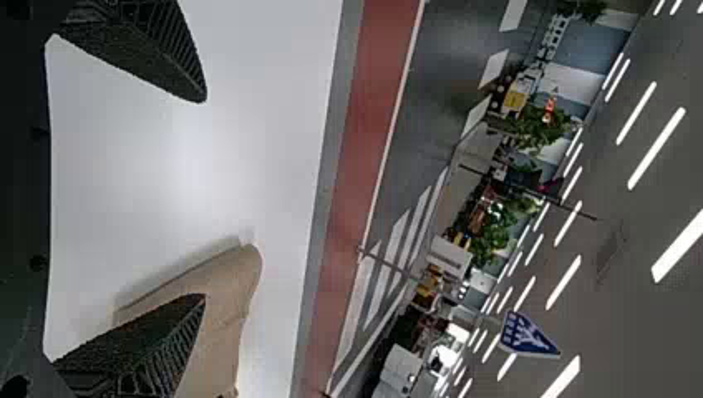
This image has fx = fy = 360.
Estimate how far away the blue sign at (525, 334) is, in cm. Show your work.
Physical size ≈ 41.3 cm
Opposite edges: (502, 329), (550, 341)
Size in the image = √((550 - 502)² + (341 - 329)²) = 49 px
Distance = focal length · physical size / size in the image = 360 · 41.3 / 49 = 303.4 cm
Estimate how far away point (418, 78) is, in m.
3.338
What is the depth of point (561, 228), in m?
8.760
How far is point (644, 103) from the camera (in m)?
6.771
